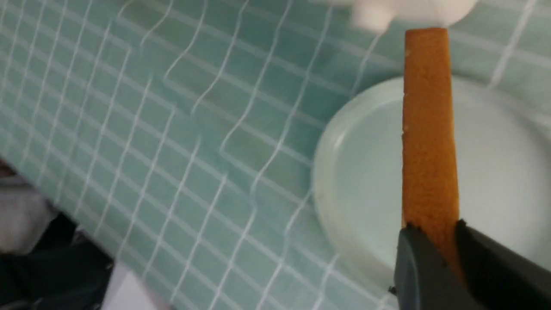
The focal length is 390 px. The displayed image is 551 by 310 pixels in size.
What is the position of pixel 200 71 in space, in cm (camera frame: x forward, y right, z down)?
(43.6, -9.3, -10.1)

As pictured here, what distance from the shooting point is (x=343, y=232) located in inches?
13.63

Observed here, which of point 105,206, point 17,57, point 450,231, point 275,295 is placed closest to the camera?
point 450,231

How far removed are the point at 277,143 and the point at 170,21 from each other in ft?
0.674

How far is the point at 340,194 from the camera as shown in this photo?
0.351 meters

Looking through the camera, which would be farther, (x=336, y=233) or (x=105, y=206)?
(x=105, y=206)

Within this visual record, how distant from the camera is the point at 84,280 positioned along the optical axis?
49.8cm

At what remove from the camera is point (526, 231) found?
0.925 ft

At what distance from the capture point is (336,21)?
36.2cm

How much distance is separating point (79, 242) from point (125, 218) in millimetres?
92

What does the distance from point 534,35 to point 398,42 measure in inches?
3.91

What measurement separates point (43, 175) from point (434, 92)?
626mm

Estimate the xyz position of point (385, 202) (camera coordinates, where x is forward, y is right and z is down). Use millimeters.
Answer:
(333, 86, 34)

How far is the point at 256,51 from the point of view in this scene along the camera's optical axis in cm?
40.8

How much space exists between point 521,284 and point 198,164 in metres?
0.390

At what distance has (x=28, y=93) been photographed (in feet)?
2.008

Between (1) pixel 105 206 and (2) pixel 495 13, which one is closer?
(2) pixel 495 13

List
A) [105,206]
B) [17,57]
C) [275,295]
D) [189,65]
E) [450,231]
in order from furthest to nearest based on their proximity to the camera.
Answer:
1. [17,57]
2. [105,206]
3. [189,65]
4. [275,295]
5. [450,231]

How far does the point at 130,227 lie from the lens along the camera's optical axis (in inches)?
19.66

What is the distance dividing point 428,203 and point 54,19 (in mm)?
644

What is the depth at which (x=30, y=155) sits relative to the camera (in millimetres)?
611

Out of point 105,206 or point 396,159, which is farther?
point 105,206

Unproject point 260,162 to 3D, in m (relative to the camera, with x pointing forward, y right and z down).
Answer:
(0.392, -0.023, 0.000)
